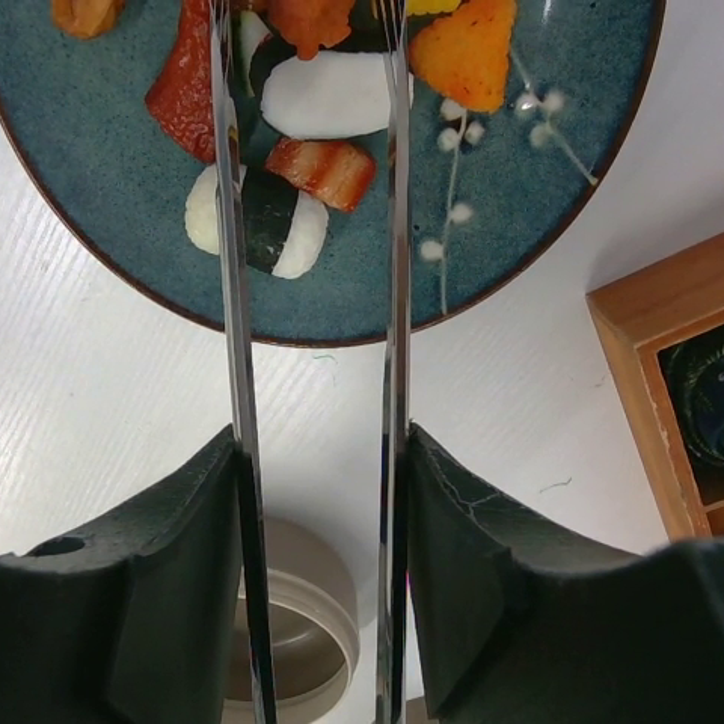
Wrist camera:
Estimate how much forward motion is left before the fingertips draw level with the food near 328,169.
9.4cm
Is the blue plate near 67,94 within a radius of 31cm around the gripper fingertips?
Yes
